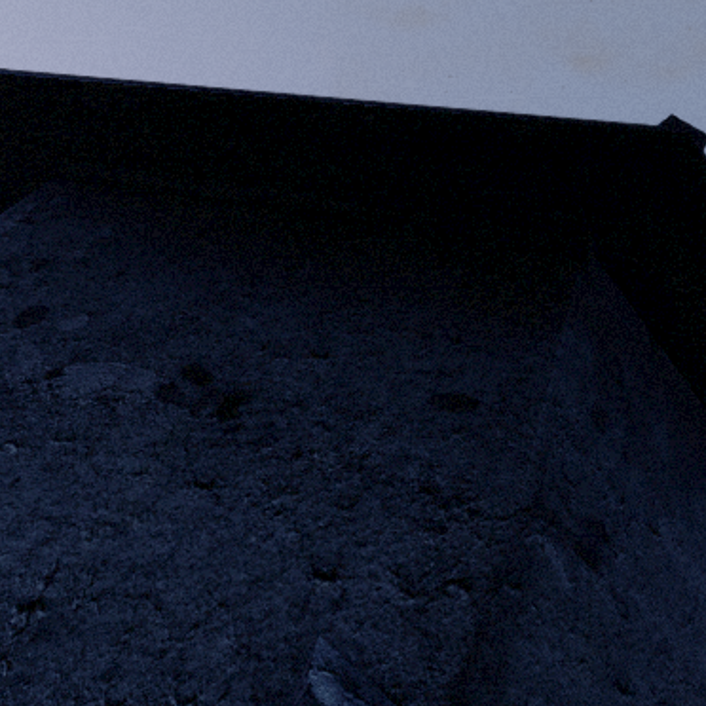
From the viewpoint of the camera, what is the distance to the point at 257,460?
7.38ft

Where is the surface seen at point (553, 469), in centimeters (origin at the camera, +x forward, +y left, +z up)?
(217, -74, -43)

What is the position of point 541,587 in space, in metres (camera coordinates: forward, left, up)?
(1.93, -0.62, -0.76)

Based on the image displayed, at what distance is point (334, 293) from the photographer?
2.89 metres

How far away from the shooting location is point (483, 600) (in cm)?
177

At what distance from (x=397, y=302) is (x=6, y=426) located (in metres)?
1.69

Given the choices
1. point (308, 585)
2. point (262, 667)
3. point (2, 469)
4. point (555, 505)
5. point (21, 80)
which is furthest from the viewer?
point (21, 80)

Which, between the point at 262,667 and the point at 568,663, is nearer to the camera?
the point at 262,667

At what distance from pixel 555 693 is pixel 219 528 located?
118 centimetres

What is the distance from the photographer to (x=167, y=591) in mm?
1930

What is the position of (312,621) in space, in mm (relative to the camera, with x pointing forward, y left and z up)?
(1799, 116, -794)

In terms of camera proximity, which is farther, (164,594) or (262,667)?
(164,594)

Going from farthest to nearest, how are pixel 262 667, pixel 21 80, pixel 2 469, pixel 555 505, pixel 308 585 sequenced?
pixel 21 80
pixel 2 469
pixel 555 505
pixel 308 585
pixel 262 667

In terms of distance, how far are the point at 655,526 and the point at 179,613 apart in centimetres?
195

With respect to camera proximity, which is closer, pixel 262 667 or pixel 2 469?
pixel 262 667

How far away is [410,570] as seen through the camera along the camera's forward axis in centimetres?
187

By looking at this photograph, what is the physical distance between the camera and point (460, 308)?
271 cm

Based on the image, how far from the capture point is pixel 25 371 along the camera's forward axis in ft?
9.03

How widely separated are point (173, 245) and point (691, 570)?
3.02 meters

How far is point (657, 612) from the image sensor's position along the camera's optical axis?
234 cm

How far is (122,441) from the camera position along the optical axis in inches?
94.3

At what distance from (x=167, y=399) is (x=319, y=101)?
149 centimetres

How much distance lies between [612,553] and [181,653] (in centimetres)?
156
